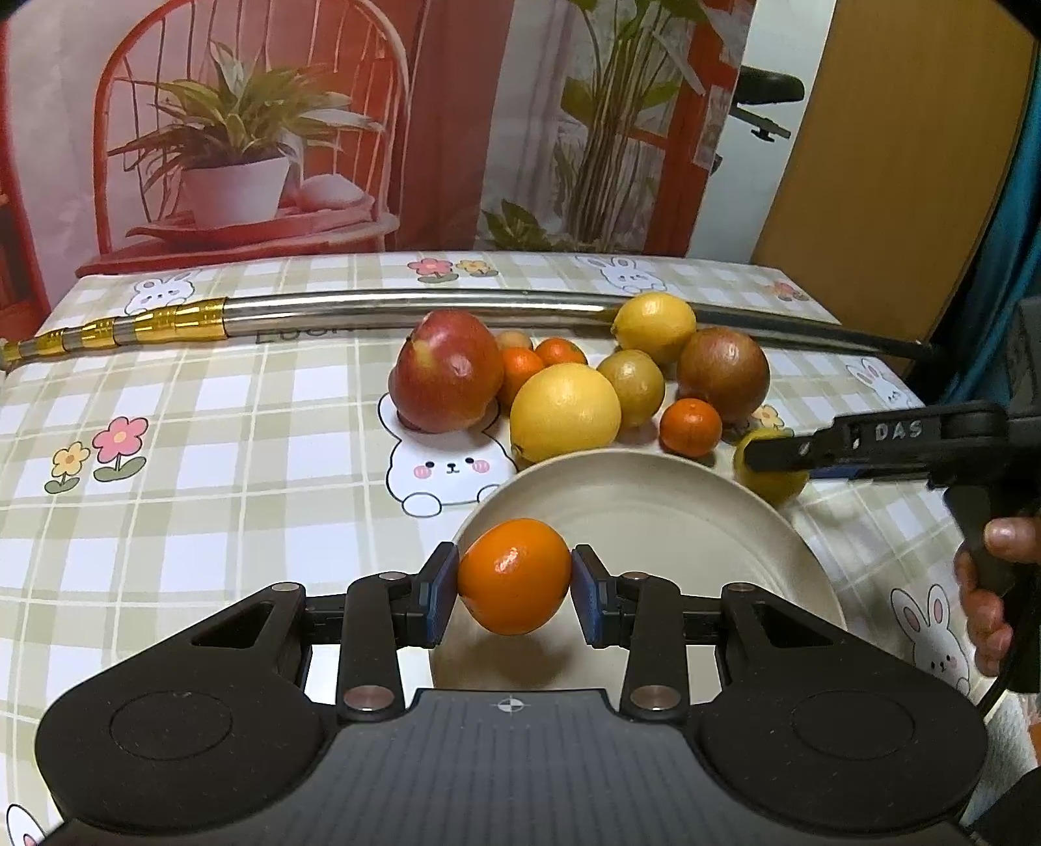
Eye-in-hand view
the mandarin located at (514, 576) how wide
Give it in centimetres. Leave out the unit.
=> 3.7
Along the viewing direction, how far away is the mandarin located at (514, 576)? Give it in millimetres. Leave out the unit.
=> 137
